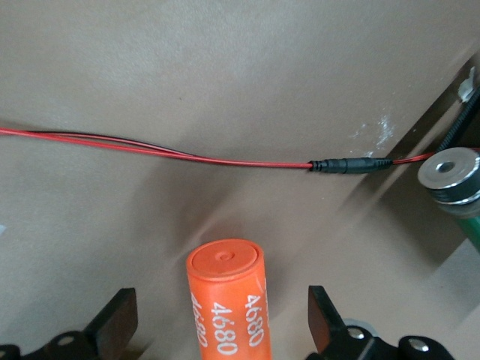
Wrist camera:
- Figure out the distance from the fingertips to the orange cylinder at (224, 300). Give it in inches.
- 0.5 in
